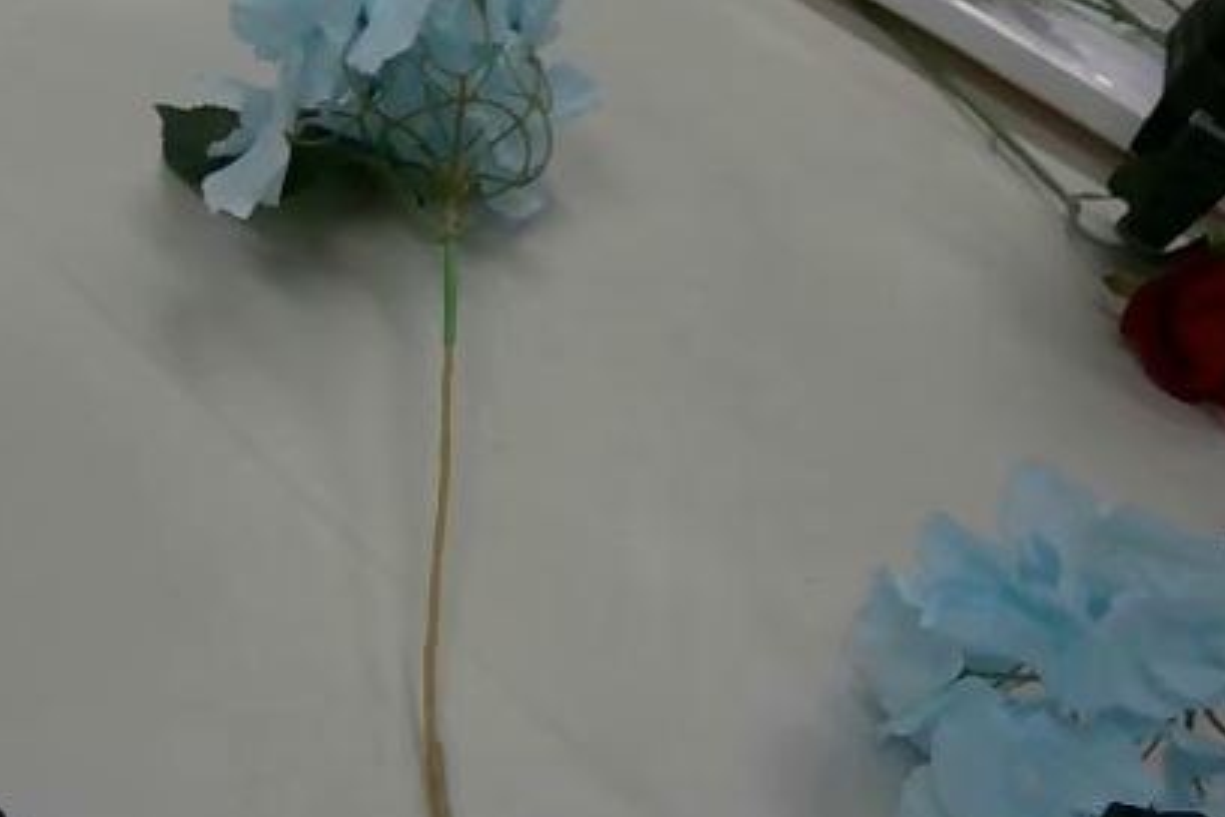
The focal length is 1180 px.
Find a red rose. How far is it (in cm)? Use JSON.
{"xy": [1208, 325], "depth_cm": 51.1}
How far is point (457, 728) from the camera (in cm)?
31.3
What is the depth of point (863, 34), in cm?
69.4
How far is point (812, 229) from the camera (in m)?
0.534
